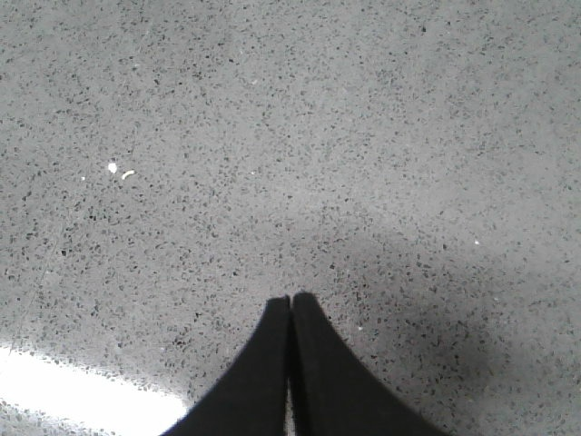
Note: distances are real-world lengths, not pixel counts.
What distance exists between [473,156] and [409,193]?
0.163ft

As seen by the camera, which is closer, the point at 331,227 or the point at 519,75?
the point at 331,227

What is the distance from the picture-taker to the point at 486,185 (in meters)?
0.28

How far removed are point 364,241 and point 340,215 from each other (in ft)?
0.07

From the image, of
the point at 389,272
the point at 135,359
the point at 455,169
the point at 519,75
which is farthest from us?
the point at 519,75

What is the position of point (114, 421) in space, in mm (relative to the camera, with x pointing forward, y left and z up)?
(230, 92, -109)

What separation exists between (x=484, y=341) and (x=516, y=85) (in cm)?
17.1

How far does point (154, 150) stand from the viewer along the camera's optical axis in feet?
0.91

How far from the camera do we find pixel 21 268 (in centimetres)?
25.1

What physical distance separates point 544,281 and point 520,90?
0.420 feet

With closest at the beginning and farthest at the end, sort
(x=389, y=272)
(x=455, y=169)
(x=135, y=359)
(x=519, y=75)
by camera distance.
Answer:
(x=135, y=359) < (x=389, y=272) < (x=455, y=169) < (x=519, y=75)

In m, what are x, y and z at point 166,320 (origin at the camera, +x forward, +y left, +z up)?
(0.246, 0.070, -0.061)

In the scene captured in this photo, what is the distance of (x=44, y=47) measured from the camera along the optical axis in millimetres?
294

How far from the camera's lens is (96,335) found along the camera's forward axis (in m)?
0.24

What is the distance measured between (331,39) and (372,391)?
27.8 centimetres

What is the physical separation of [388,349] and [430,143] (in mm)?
131

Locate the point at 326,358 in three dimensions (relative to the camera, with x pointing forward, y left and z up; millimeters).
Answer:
(83, -6, -28)

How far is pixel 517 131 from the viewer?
292mm

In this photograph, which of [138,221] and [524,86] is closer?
[138,221]

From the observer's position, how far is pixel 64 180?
0.27m

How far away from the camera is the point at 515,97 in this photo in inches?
11.78

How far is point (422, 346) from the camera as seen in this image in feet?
0.81

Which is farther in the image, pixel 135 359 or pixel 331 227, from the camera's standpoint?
pixel 331 227
